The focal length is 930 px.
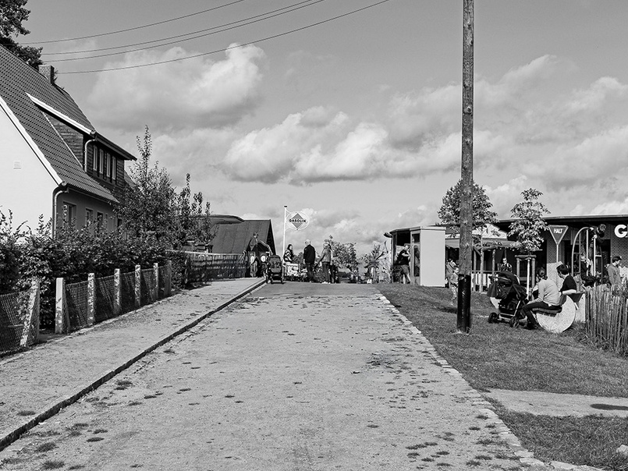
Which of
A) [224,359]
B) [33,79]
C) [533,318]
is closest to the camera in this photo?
[224,359]

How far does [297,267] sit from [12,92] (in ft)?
69.6

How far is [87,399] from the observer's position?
32.5ft

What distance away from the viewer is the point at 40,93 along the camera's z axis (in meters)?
36.2

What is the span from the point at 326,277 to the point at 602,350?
30.6 m

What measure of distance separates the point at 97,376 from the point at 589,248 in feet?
109

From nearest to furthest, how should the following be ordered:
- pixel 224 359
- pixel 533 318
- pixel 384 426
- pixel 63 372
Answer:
pixel 384 426 < pixel 63 372 < pixel 224 359 < pixel 533 318

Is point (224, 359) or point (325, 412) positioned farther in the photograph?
point (224, 359)

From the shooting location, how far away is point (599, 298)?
1824 centimetres

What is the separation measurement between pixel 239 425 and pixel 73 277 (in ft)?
29.3

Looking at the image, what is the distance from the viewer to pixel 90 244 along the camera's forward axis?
17963mm

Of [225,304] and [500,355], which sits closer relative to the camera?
[500,355]

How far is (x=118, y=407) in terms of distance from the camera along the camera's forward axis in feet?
31.3

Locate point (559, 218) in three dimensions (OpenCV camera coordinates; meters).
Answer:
(10.42, -0.71, 39.60)

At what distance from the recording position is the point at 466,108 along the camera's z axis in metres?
19.1

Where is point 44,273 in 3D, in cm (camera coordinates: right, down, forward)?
(-446, 63, 1514)

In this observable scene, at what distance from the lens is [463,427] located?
28.5 feet

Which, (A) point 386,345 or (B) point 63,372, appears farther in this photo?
(A) point 386,345

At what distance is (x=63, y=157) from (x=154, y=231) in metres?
5.81

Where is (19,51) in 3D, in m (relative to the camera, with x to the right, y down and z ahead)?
(-16.48, -10.30, 51.38)

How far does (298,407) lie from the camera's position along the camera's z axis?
9518 mm

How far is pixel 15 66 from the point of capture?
36239mm

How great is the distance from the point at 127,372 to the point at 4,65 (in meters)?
25.8
